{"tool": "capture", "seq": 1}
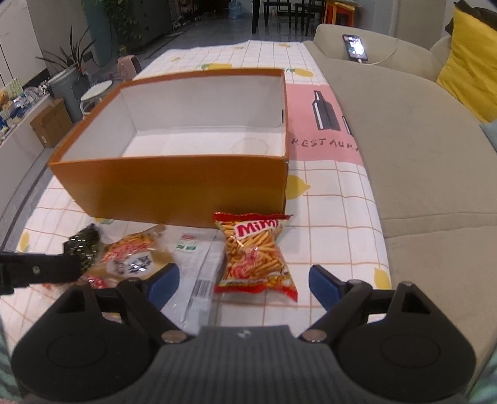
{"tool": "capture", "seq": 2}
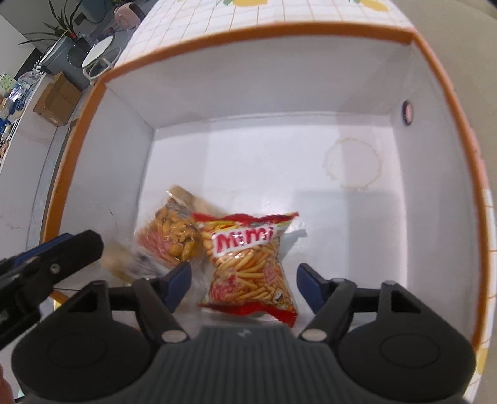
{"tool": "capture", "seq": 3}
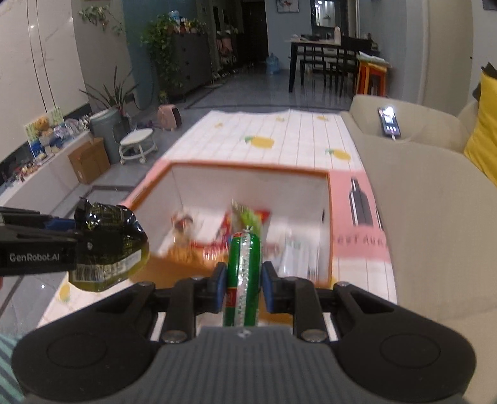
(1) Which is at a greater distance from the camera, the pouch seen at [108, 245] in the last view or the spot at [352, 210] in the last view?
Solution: The spot at [352, 210] in the last view is deeper.
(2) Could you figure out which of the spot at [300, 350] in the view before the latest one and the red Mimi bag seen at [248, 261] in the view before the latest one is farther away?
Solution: The red Mimi bag seen at [248, 261] in the view before the latest one is further away.
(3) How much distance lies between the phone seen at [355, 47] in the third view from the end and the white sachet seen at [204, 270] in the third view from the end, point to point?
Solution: About 36.8 inches apart.
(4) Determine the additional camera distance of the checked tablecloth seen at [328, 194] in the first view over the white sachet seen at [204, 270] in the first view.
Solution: About 3.4 inches.
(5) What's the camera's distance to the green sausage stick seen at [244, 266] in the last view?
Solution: It's 5.1 inches away.
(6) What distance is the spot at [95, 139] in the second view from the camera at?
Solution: That's 7.4 inches.
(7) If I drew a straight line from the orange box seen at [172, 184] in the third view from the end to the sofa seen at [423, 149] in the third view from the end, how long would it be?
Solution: It comes to 18.3 inches.
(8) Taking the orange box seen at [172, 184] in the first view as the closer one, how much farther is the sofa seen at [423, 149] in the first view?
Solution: Around 5.8 inches deeper.
